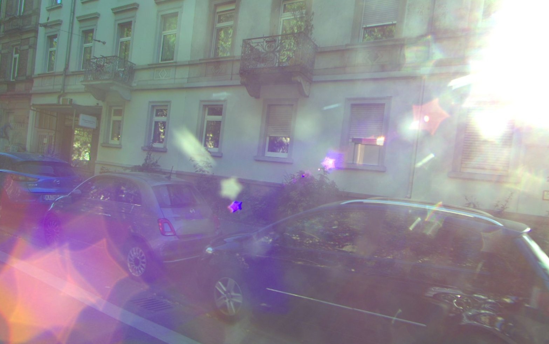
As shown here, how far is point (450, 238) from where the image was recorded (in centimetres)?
312

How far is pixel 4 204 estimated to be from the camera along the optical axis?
729 cm

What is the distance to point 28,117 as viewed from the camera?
1974 centimetres

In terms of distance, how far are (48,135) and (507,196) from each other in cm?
2115

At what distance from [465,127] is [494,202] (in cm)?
186

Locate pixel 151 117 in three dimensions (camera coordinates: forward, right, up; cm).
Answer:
(1476, -525, 221)

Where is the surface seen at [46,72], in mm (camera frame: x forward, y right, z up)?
(19284, -12633, 5275)

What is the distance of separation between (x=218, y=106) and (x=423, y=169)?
24.9 ft

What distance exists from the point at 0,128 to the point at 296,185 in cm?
2113

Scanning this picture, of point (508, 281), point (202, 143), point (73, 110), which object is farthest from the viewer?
point (73, 110)

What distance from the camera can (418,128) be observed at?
9224mm

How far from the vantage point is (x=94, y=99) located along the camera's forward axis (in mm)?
16840

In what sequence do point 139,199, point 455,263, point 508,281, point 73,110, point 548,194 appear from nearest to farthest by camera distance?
1. point 508,281
2. point 455,263
3. point 139,199
4. point 548,194
5. point 73,110

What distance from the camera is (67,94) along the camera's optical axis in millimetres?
18010

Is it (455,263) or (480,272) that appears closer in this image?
(480,272)

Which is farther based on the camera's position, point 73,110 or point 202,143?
point 73,110

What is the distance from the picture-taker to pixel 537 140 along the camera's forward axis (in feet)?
26.0

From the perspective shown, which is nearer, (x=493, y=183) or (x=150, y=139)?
(x=493, y=183)

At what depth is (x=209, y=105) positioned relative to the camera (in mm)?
13191

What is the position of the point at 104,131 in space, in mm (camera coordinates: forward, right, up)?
(16237, -7994, 1816)

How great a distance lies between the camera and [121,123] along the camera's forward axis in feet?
57.8

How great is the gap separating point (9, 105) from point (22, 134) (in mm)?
2452

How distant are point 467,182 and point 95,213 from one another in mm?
8184
